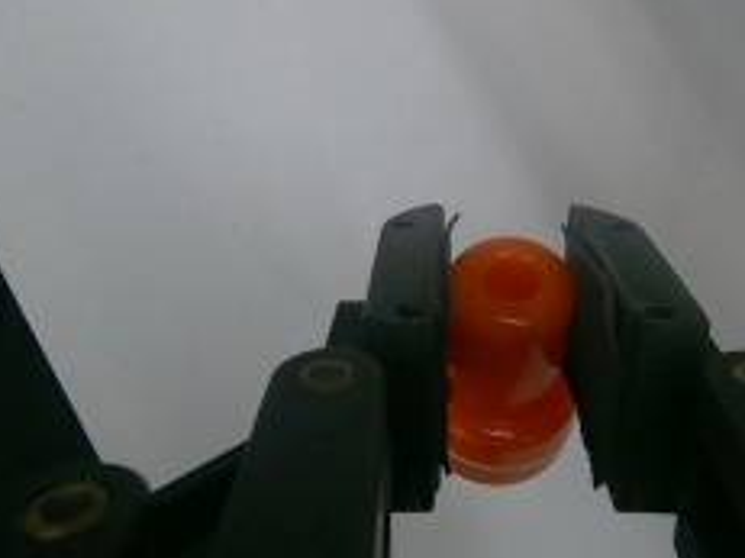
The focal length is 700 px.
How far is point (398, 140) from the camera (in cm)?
20.0
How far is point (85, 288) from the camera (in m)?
0.206
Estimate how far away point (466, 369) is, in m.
0.098
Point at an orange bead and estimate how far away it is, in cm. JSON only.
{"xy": [504, 353], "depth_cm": 9.4}
